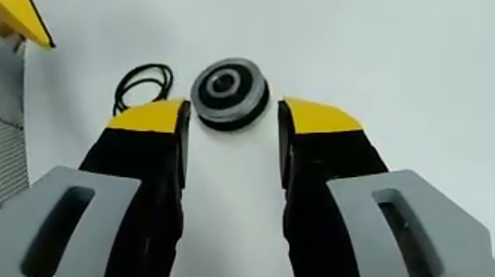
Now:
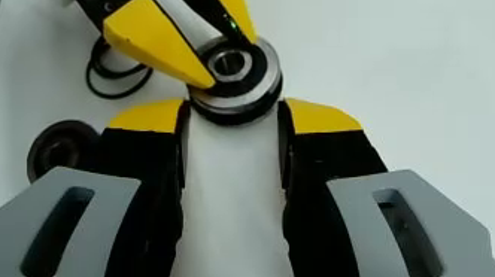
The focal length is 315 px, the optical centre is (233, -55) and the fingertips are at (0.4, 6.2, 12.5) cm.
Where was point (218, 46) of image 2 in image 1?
[213, 71]
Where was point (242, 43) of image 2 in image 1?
[232, 66]
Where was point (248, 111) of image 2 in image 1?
[245, 116]
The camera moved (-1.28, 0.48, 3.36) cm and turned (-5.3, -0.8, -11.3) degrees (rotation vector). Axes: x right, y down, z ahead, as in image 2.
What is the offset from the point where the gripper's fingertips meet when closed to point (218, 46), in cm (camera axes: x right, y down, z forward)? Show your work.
In image 1: (213, 71)
Lens distortion: too large to triangulate
Estimated depth ≈ 13.6 cm
Right of the camera = (x − centre x) × depth / focal length = (218 − 233) × 13.6 / 315 = -0.6 cm
Down from the camera = (y − centre y) × depth / focal length = (46 − (-55)) × 13.6 / 315 = 4.4 cm
Offset = (right, down, depth) − fingertips = (-0.6, 4.4, 13.6) − (0.4, 6.2, 12.5) = (-1.0, -1.8, 1.1) cm
Between the fingers? maybe
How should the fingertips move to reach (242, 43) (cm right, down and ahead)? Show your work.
In image 1: (232, 66)
Lens distortion: small
Without the rotation = (232, 66) rotated by (5.3, 0.8, 11.3) degrees = (216, 32)
Shift in x = 216 − 242 = -26 px
Pixels from centre = 216 − 233 = -17 px
Depth = (focal length × move right − pixels from centre × move ahead) / shift = (315 × (-1.28) − (-17) × 3.36) / (-26) = (-403.2 − (-57.12)) / (-26) = -346.08 / (-26) = 13.3 cm
Right of the camera ≈ 0.4 cm
Down from the camera ≈ 4.3 cm
Offset = (right, down, depth) − fingertips = (0.4, 4.3, 13.3) − (0.4, 6.2, 12.5) = (0.0, -1.9, 0.8) cm
Between the fingers? no
